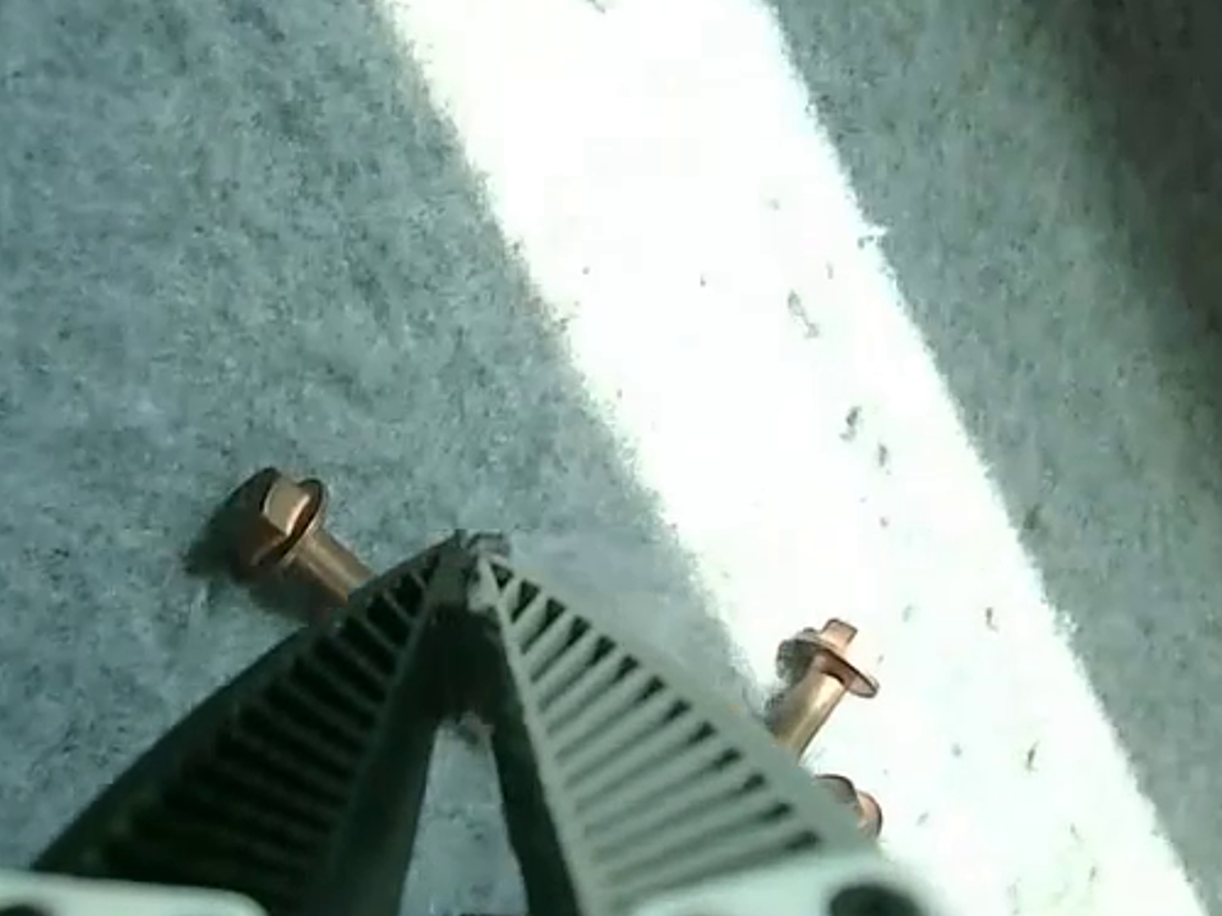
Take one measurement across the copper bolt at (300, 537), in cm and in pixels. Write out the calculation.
Real span ≈ 1.5 cm
Edges: (292, 571), (315, 481)
Span in pixels = √((315 - 292)² + (571 - 481)²) = 93 px
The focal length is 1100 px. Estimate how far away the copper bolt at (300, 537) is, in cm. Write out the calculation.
Depth = focal length · real span / span in pixels = 1100 · 1.5 / 93 = 17.7 cm
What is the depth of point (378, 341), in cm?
19.9
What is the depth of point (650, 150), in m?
0.230
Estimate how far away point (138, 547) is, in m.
0.177
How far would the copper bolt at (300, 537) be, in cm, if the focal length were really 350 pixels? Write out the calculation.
Depth = focal length · real span / span in pixels = 350 · 1.5 / 93 = 5.6 cm
